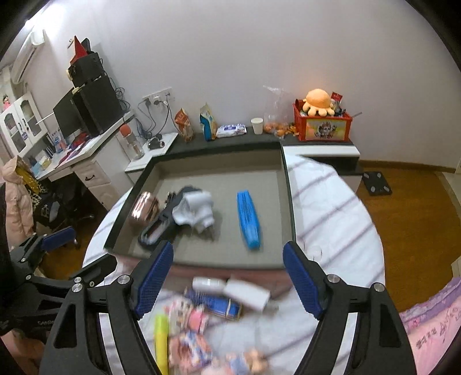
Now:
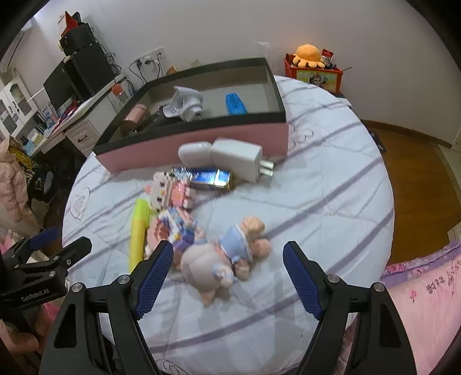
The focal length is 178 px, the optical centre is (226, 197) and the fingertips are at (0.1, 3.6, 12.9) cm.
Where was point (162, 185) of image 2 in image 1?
[180, 313]
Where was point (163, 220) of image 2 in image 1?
[184, 344]
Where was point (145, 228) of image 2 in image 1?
[167, 338]
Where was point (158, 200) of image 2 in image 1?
[177, 324]
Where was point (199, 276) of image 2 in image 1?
out of view
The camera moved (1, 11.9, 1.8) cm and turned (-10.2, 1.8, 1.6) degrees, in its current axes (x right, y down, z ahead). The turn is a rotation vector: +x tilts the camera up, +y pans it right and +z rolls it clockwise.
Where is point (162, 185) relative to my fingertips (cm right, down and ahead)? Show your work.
Same point in image 1: (180, 313)
Lens distortion: too large to triangulate
Depth ≈ 17.7 cm
Right of the camera ≈ -6.7 cm
Down from the camera ≈ -1.3 cm
Offset = (right, down, depth) − fingertips = (-6.7, -1.3, 17.7) − (0.1, 3.6, 12.9) = (-6.8, -4.9, 4.8) cm
Between the fingers? no
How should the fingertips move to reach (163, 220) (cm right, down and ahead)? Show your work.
Same point in image 1: (184, 344)
Lens distortion: too large to triangulate
Depth ≈ 15.9 cm
Right of the camera ≈ -5.9 cm
Down from the camera ≈ 2.1 cm
Offset = (right, down, depth) − fingertips = (-5.9, 2.1, 15.9) − (0.1, 3.6, 12.9) = (-6.0, -1.5, 3.0) cm
Between the fingers? no
